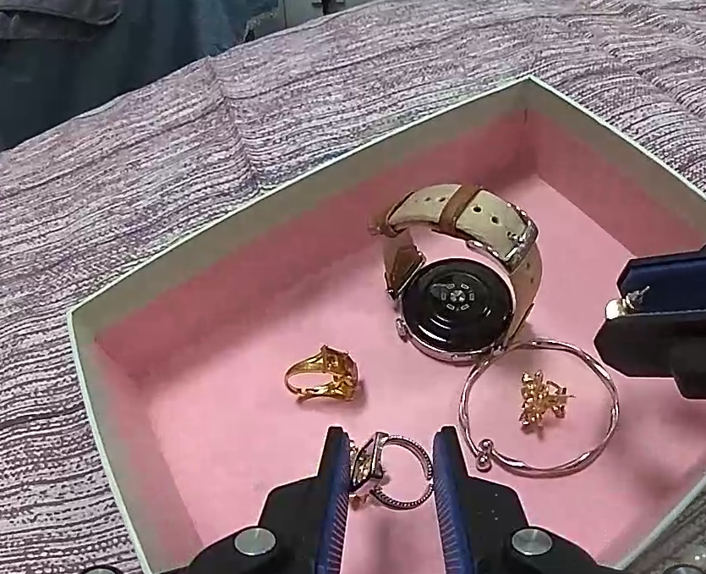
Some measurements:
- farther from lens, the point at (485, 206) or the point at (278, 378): the point at (278, 378)
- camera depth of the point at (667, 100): 243 millimetres
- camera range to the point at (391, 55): 301 millimetres
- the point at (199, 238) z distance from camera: 163 millimetres
